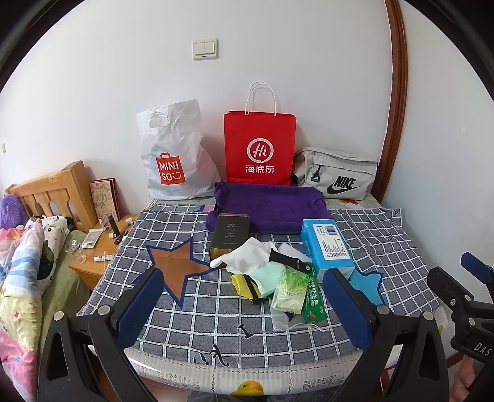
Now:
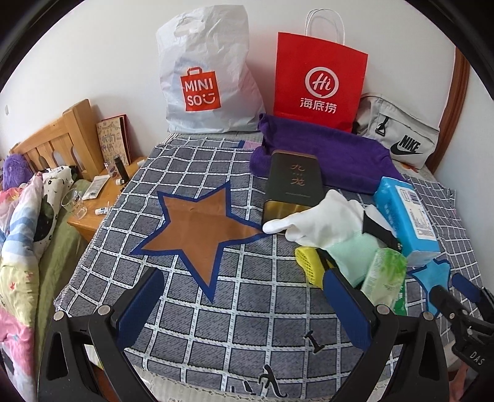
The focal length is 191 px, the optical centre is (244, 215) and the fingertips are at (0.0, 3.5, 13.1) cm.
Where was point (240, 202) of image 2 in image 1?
[199, 250]
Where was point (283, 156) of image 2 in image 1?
[224, 218]
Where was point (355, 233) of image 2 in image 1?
[266, 262]
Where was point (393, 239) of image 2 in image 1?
[301, 263]
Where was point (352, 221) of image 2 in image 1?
[262, 255]
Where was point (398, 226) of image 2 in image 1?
[312, 254]
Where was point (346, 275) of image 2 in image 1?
[261, 288]
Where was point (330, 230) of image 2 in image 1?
[246, 262]
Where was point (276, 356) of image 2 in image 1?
[220, 339]
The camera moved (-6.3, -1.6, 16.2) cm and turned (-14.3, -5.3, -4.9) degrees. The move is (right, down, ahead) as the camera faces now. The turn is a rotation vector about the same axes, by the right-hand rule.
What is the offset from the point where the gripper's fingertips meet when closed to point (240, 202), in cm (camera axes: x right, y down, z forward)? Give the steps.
Match in image 1: (199, 250)
Lens distortion: too large to triangulate
Depth by eye ≈ 30.1 cm
Right of the camera = (x − centre x) × depth / focal length = (240 − 244) × 30.1 / 191 = -0.6 cm
Down from the camera = (y − centre y) × depth / focal length = (202 − 215) × 30.1 / 191 = -2.0 cm
From the fingertips = (right, down, depth) − fingertips = (-0.6, -2.0, 30.1) − (0.0, 3.5, 13.1) = (-0.6, -5.5, 17.0) cm
Would closing now pinch that exact spot? no
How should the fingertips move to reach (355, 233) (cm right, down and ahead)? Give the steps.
Match in image 1: (266, 262)
Lens distortion: too large to triangulate
Depth by eye ≈ 19.3 cm
Right of the camera ≈ 13.0 cm
Down from the camera ≈ 2.1 cm
From the fingertips = (right, down, depth) − fingertips = (13.0, 2.1, 19.3) − (0.0, 3.5, 13.1) = (13.0, -1.4, 6.2) cm
Would closing now pinch that exact spot? no
